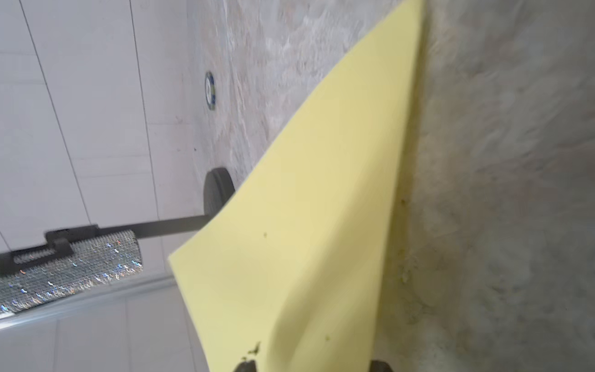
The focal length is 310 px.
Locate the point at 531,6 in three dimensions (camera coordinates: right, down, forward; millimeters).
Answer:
(54, -38, 70)

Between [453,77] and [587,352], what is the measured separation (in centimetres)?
7.2

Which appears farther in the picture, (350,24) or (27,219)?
(27,219)

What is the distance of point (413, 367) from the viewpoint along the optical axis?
0.115m

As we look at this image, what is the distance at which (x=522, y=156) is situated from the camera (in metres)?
0.074

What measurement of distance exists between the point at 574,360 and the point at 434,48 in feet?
0.279

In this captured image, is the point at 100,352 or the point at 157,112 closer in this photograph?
the point at 157,112

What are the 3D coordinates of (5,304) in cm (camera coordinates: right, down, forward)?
(-22.0, 8.3, 23.7)

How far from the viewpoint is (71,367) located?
0.650 m

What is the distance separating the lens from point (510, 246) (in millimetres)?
78

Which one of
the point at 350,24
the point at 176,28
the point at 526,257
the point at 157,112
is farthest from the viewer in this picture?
the point at 157,112

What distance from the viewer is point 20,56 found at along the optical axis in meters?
0.445

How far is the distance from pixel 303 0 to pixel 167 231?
0.267 meters

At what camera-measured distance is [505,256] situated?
8.0cm

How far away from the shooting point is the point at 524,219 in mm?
75

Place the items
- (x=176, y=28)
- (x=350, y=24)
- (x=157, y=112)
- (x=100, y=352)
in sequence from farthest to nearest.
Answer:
(x=100, y=352), (x=157, y=112), (x=176, y=28), (x=350, y=24)

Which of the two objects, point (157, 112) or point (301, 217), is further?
point (157, 112)

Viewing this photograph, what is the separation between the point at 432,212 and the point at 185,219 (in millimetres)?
310

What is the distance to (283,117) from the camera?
0.670ft

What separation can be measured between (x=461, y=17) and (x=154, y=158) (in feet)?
1.980

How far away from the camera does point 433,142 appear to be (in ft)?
0.320

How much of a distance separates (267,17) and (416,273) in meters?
0.178

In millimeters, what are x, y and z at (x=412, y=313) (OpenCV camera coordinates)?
(44, 46, 113)
